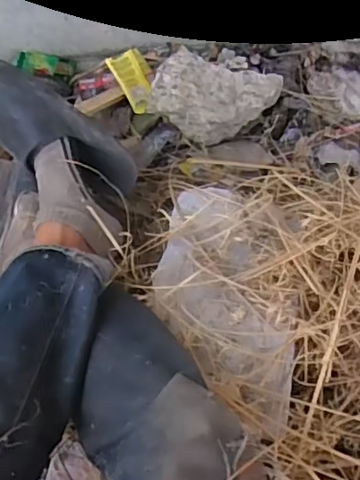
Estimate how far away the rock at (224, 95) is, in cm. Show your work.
Opposite edges: (157, 68), (275, 103)
True size ≈ 23.5 cm
Size in pixels = √((275 − 157)² + (103 − 68)²) = 123 px
Focal length ≈ 560 px
Distance = focal length × true size / size in pixels = 560 × 23.5 / 123 = 107.0 cm
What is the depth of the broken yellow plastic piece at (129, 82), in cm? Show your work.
Opposite edges: (112, 57), (144, 113)
True size ≈ 12.7 cm
Size in pixels = √((144 − 112)² + (113 − 57)²) = 64 px
Distance = focal length × true size / size in pixels = 560 × 12.7 / 64 = 111.1 cm
